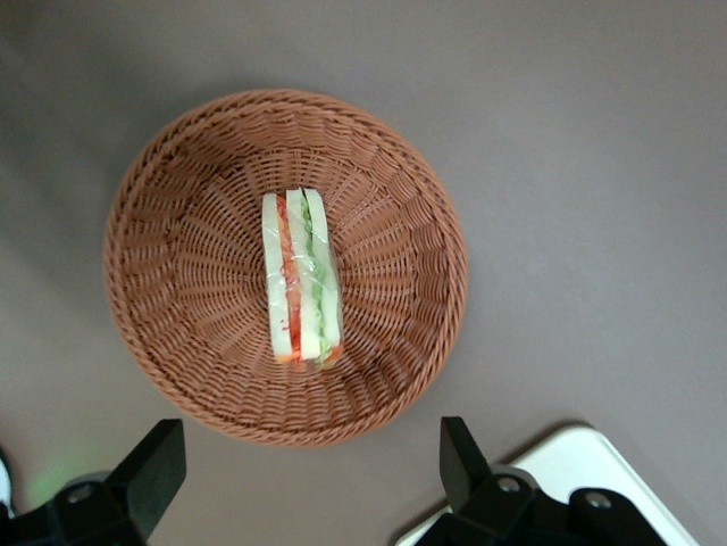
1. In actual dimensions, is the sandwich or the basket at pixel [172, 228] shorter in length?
The sandwich
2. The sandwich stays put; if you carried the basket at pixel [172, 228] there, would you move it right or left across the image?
Right
